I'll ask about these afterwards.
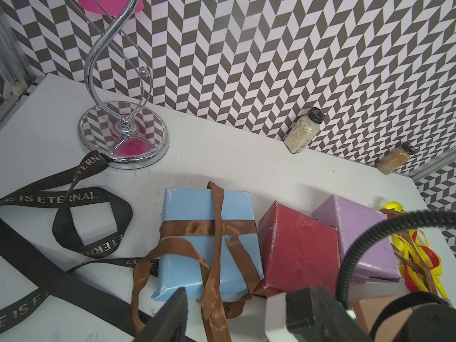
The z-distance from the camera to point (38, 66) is 0.42 m.
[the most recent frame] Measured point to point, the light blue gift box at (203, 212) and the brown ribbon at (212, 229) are 0.03 m apart.
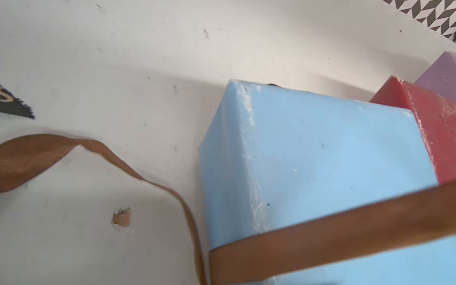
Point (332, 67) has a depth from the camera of 0.30 m.
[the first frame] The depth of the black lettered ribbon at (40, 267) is 0.25 m.
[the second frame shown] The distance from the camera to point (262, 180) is 0.10 m.
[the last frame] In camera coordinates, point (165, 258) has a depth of 0.15 m.
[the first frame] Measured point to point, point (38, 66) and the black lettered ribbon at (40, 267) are 0.39 m apart.
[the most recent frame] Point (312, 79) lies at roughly 0.28 m from the camera.
